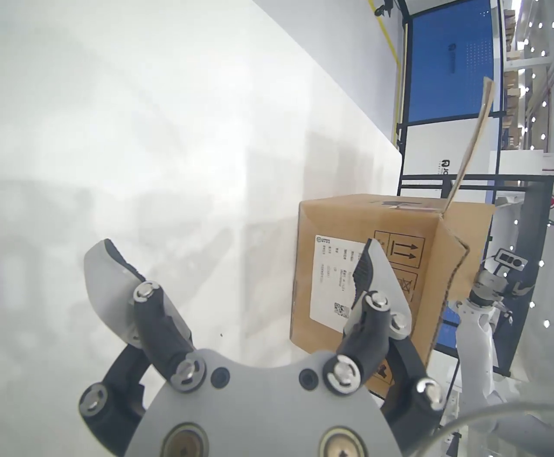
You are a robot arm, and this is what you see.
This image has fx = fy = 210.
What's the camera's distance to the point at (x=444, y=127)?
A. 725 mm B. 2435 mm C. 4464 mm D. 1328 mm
B. 2435 mm
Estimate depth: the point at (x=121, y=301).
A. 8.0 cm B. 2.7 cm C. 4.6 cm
A. 8.0 cm
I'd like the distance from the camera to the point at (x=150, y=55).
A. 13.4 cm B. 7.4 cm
A. 13.4 cm
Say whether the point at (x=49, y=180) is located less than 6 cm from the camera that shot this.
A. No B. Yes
A. No
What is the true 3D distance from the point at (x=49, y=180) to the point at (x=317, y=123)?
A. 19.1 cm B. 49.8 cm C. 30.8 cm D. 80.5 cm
C. 30.8 cm
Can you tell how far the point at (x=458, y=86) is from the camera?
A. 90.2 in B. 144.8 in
A. 90.2 in
